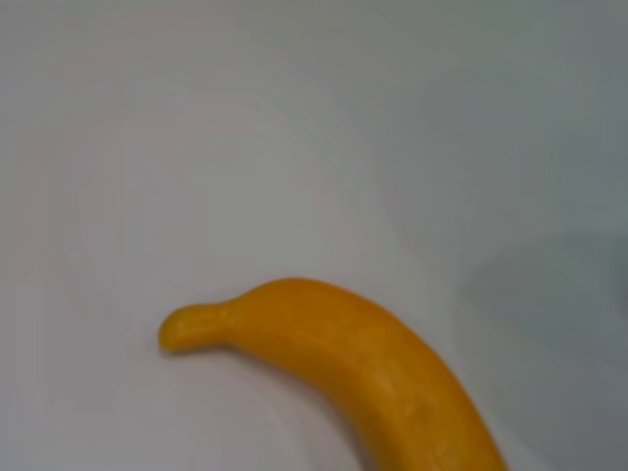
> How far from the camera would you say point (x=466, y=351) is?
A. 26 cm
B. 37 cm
A.
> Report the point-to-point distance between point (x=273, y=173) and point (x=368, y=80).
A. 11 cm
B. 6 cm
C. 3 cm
A.
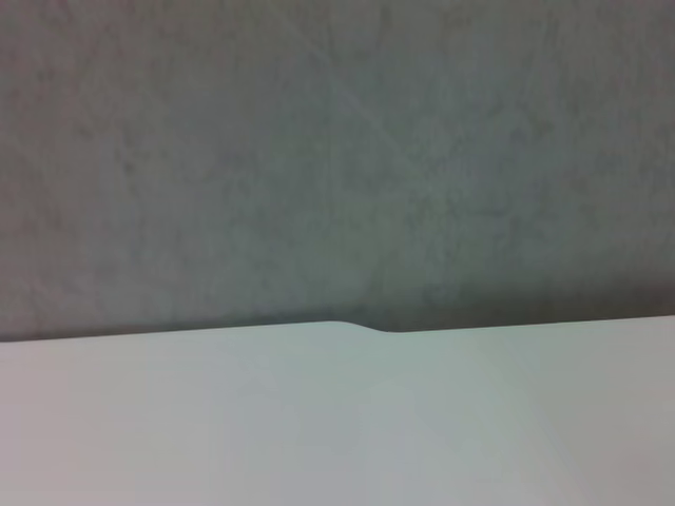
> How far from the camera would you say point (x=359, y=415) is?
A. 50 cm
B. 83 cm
A.
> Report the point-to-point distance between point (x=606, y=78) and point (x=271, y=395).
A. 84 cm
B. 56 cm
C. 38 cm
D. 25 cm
C.
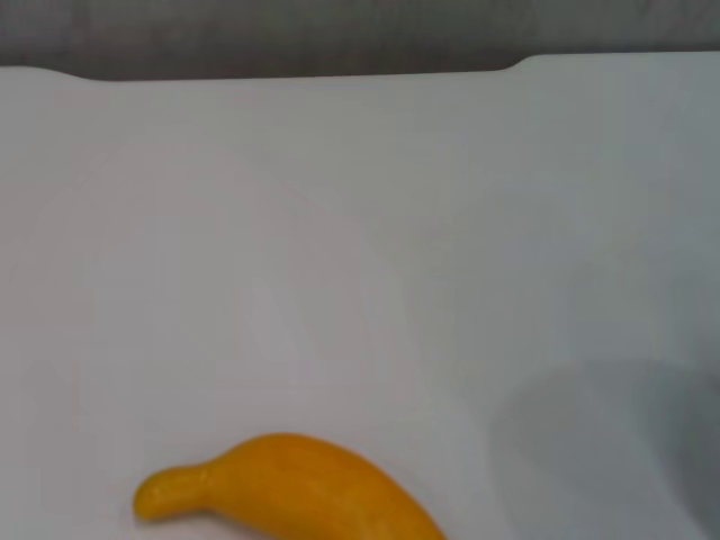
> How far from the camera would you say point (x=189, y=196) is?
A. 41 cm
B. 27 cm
A.
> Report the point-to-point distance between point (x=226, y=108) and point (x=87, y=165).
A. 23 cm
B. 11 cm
B.
